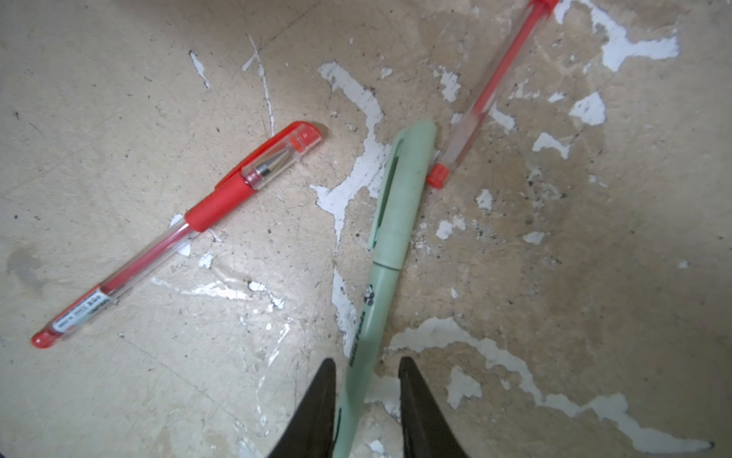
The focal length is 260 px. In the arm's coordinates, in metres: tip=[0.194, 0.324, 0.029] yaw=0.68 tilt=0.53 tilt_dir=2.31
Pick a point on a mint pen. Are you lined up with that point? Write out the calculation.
Mint pen: pixel (379, 286)
Going straight down, the gripper lands at: (363, 362)
Gap right in the picture ≈ 0.006 m
Gap up in the picture ≈ 0.028 m
Picture right, in the arm's axes = (cos(yaw), sin(yaw)) = (cos(0.68), sin(0.68)) = (0.778, 0.629)
Picture up, in the arm's axes = (-sin(yaw), cos(yaw)) = (-0.629, 0.778)
Move = gap right * picture right + gap up * picture up = 0.006 * (0.778, 0.629) + 0.028 * (-0.629, 0.778) = (-0.013, 0.026) m
Goal = tip + move = (0.194, 0.324) + (-0.013, 0.026) = (0.181, 0.350) m
Length of the move = sqrt((-0.013)^2 + 0.026^2) = 0.029 m
Lined up (within 0.02 m)? 0.029 >= 0.02, so no
